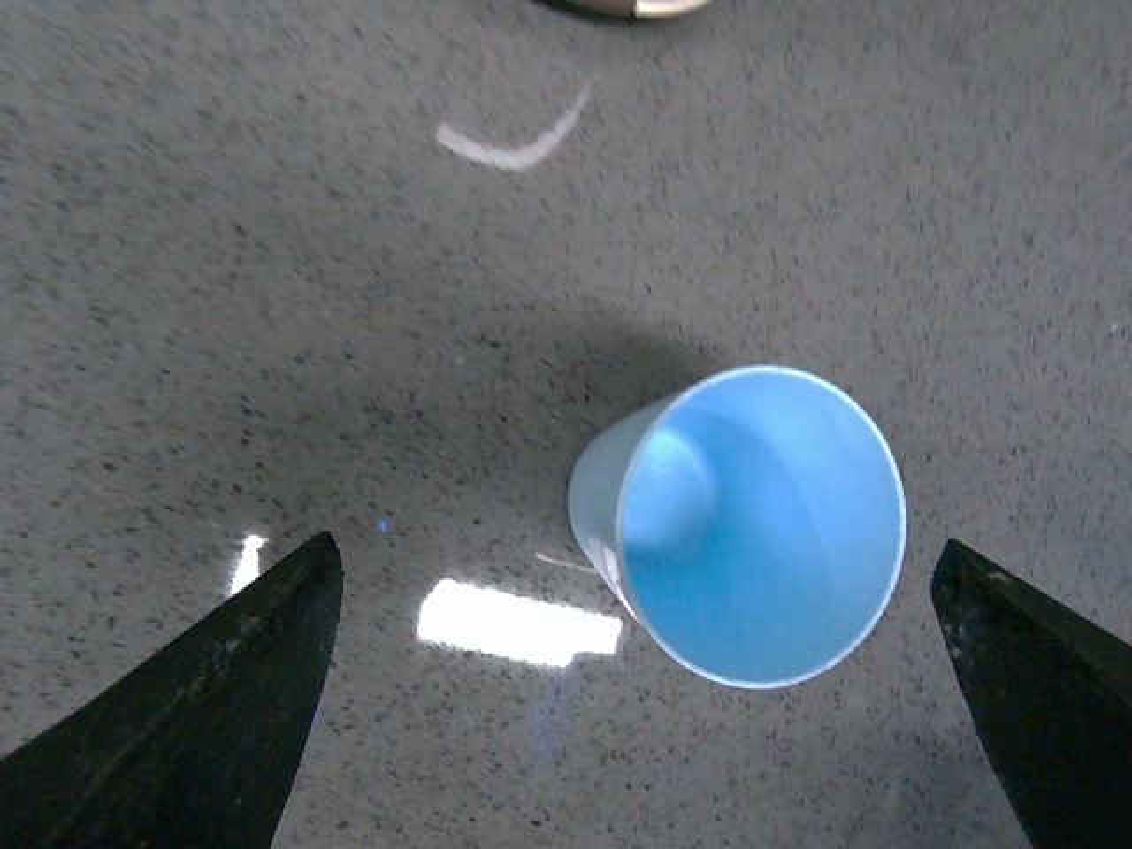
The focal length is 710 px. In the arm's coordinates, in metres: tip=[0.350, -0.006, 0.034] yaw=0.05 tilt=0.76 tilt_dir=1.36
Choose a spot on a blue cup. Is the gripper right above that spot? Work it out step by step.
Blue cup: at (736, 508)
Going straight down, the gripper lands at: (487, 571)
Gap right in the picture ≈ 0.080 m
Gap up in the picture ≈ 0.022 m
Picture right, in the arm's axes = (cos(yaw), sin(yaw)) = (cos(0.05), sin(0.05)) = (0.999, 0.050)
Picture up, in the arm's axes = (-sin(yaw), cos(yaw)) = (-0.050, 0.999)
Move = gap right * picture right + gap up * picture up = 0.080 * (0.999, 0.050) + 0.022 * (-0.050, 0.999) = (0.079, 0.026) m
Target = tip + move = (0.350, -0.006) + (0.079, 0.026) = (0.429, 0.020) m
Distance to move = sqrt(0.079^2 + 0.026^2) = 0.083 m
Lined up (within 0.02 m)? 0.083 >= 0.02, so no
